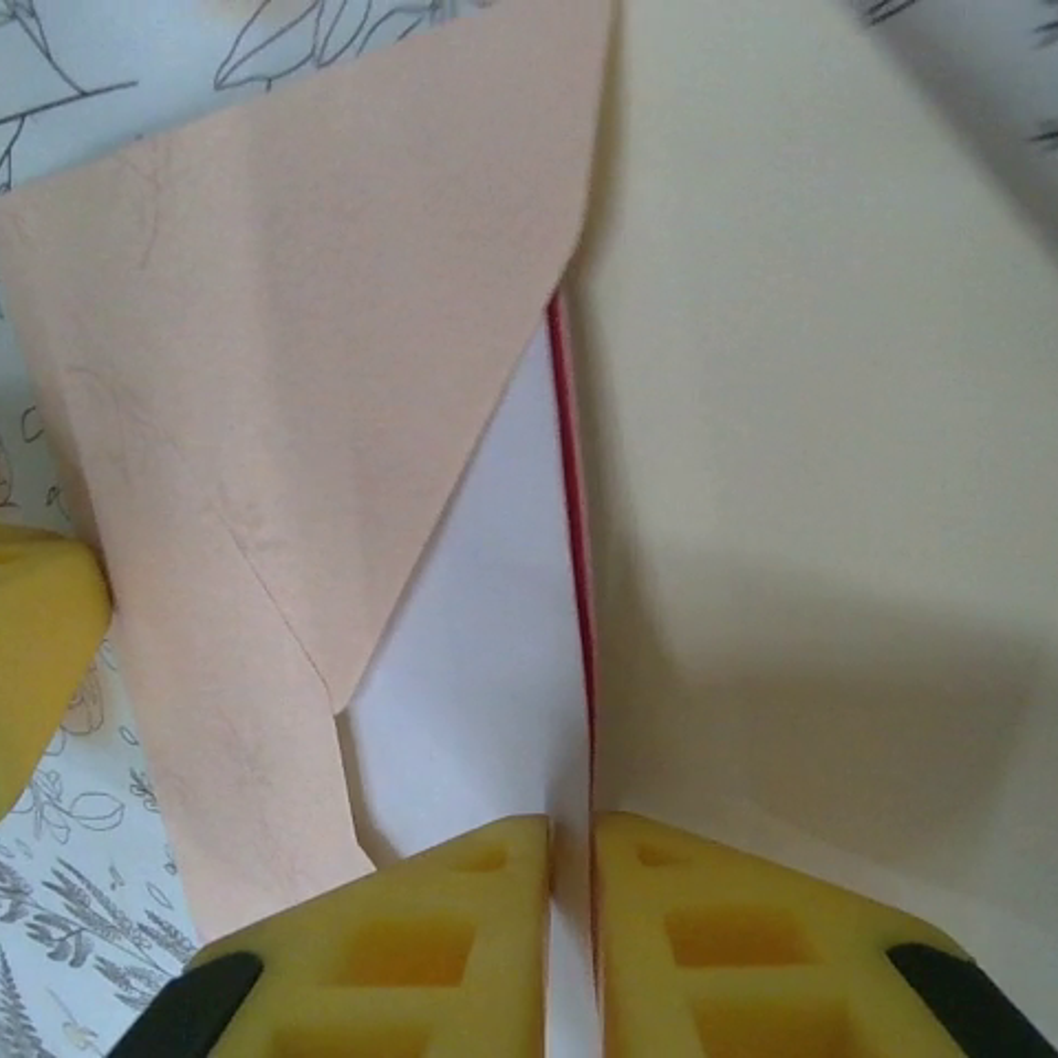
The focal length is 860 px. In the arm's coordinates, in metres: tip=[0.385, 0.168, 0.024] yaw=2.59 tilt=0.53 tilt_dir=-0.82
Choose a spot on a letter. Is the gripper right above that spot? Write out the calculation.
Letter: at (499, 596)
Going straight down, the gripper lands at: (614, 802)
Gap right in the image ≈ -0.014 m
Gap up in the image ≈ 0.025 m
Image right, in the arm's axes = (cos(yaw), sin(yaw)) = (cos(2.59), sin(2.59)) = (-0.852, 0.524)
Image up, in the arm's axes = (-sin(yaw), cos(yaw)) = (-0.524, -0.852)
Move = gap right * image right + gap up * image up = -0.014 * (-0.852, 0.524) + 0.025 * (-0.524, -0.852) = (-0.001, -0.029) m
Goal = tip + move = (0.385, 0.168) + (-0.001, -0.029) = (0.384, 0.139) m
Distance to move = sqrt((-0.001)^2 + (-0.029)^2) = 0.029 m
Lined up (within 0.02 m)? 0.029 >= 0.02, so no
